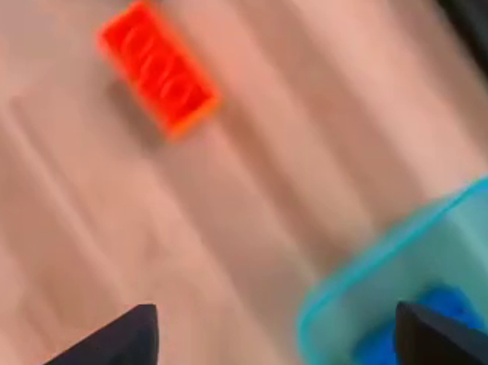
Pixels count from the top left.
### How big is the block at (162,73) along its longest side? Use m. Answer in a sentence.
In real life, the block at (162,73) is about 0.068 m long.

### Give your best guess for how wide the block at (162,73) is. Use m. Answer in a sentence.
The span of the block at (162,73) from edge to edge is 0.035 m.

### camera to the block at (162,73) distance pls
Use m. Answer in a sentence.
Along the camera's viewing axis, the block at (162,73) is 0.256 m out.

